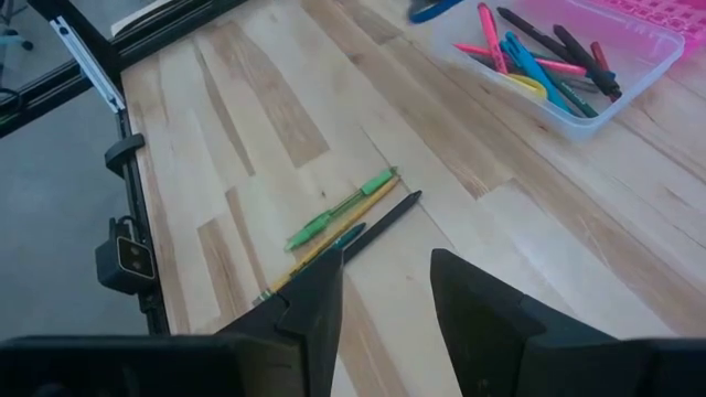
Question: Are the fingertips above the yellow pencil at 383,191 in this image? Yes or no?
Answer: No.

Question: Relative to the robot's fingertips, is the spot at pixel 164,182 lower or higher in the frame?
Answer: Higher.

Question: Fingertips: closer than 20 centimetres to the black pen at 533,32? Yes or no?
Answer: No.

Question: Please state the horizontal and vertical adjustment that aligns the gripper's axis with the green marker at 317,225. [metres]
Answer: Left 0.048 metres, down 0.094 metres.

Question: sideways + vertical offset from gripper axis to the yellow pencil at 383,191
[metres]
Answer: Right 0.018 metres, down 0.063 metres.

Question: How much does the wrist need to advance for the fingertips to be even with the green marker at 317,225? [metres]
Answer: 0.235 metres.

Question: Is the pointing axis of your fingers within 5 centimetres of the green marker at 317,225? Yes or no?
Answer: No.

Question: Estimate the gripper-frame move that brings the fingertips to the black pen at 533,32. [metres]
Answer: Right 0.195 metres, up 0.094 metres, forward 0.357 metres.

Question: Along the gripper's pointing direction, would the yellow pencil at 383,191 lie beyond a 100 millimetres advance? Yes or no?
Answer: Yes.

